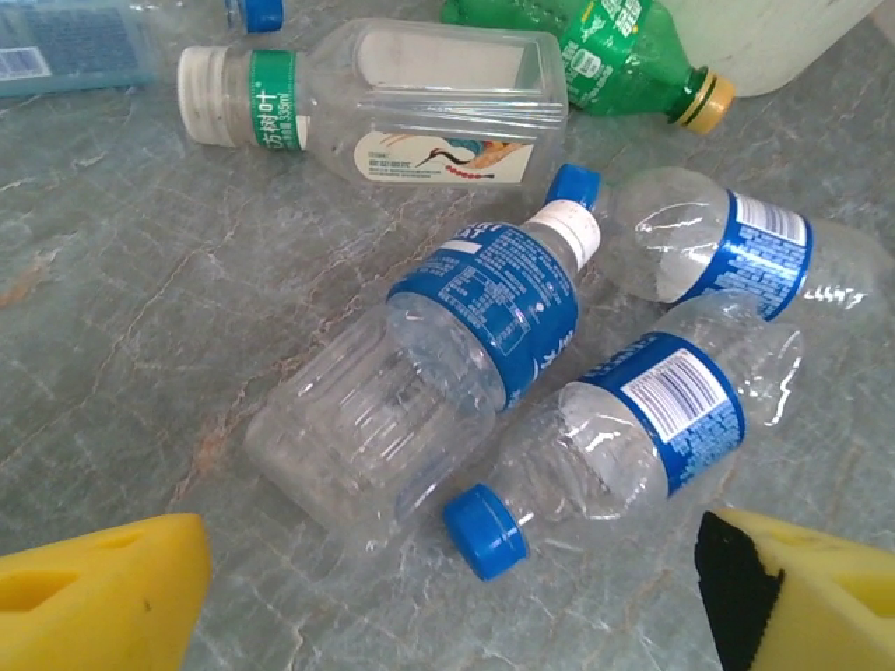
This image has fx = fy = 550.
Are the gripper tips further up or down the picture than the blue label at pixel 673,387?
Down.
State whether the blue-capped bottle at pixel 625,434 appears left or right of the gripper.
Right.
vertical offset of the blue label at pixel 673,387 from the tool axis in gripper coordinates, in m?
0.030 m down.
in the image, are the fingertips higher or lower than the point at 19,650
Higher.
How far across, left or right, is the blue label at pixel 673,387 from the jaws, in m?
0.081 m to the right.
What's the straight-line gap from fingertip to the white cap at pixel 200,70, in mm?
219 mm.
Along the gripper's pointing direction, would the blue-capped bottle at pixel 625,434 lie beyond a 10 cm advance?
No.
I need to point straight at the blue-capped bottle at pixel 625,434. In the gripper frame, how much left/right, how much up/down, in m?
0.061 m to the right, 0.040 m down.
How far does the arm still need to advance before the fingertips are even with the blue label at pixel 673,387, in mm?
101 mm.
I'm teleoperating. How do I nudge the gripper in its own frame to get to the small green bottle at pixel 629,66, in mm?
91 mm to the right, 75 mm up, 241 mm forward.
